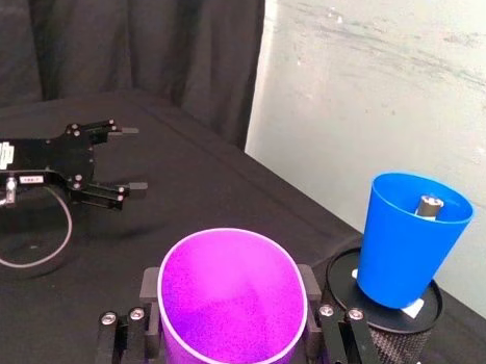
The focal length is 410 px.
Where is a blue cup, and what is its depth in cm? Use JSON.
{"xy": [407, 247], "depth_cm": 25.8}
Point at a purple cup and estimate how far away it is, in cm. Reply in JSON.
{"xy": [233, 305], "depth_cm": 17.0}
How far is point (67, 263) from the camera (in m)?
0.44
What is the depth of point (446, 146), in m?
0.69
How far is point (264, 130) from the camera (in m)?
1.07
